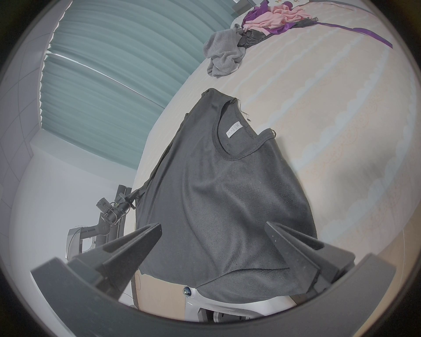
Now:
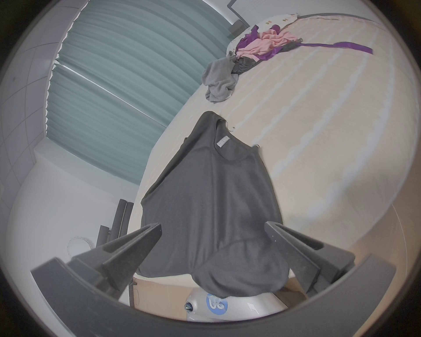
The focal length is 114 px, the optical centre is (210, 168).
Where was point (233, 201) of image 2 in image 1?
[246, 194]
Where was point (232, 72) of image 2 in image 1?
[238, 45]
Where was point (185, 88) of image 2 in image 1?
[185, 67]
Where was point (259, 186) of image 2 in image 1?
[283, 177]
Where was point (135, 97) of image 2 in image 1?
[131, 78]
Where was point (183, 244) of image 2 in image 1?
[181, 242]
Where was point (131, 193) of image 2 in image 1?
[130, 178]
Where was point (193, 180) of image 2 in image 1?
[192, 165]
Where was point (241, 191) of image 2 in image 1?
[257, 181]
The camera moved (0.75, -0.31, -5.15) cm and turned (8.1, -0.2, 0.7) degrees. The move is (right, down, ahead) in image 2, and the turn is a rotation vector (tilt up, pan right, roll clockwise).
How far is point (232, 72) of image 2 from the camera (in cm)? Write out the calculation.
In image 1: (238, 45)
Lens distortion: too large to triangulate
Depth ~ 41.0 cm
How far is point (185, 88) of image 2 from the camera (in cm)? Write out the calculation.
In image 1: (185, 67)
Lens distortion: too large to triangulate
Depth ~ 132.1 cm
